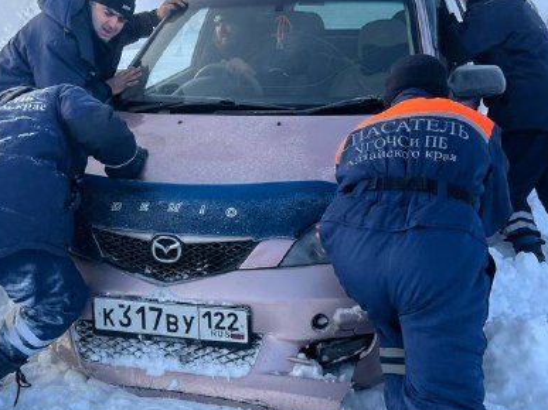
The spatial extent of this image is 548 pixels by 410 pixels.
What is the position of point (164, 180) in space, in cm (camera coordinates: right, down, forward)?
(-43, -10, 321)

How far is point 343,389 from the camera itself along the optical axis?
9.63 ft

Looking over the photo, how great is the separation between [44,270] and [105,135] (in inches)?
22.2

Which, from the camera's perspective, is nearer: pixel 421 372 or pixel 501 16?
pixel 421 372

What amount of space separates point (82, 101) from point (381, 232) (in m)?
1.28

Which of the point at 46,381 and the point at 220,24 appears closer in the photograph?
the point at 46,381

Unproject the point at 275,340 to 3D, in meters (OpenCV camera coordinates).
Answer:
(0.00, 0.47, 2.91)

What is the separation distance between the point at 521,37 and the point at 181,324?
2.78 meters

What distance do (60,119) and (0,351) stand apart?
913 millimetres

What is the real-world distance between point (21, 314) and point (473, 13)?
306 centimetres

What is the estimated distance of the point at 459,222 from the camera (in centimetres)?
263

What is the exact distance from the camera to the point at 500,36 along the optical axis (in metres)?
4.64

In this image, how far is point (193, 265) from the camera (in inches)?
117

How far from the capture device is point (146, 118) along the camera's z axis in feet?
12.6

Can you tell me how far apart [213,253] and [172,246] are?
15cm

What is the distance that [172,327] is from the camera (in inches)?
116

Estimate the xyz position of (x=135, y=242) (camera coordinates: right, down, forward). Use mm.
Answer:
(-519, 141, 3045)

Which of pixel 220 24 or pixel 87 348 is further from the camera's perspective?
pixel 220 24

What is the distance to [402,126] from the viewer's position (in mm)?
2773

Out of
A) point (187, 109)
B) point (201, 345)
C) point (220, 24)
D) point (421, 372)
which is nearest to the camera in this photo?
point (421, 372)

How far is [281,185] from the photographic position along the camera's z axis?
3.09 meters

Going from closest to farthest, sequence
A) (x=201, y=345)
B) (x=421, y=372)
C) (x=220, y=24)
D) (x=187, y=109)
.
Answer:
(x=421, y=372) → (x=201, y=345) → (x=187, y=109) → (x=220, y=24)

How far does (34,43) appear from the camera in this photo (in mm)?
4109
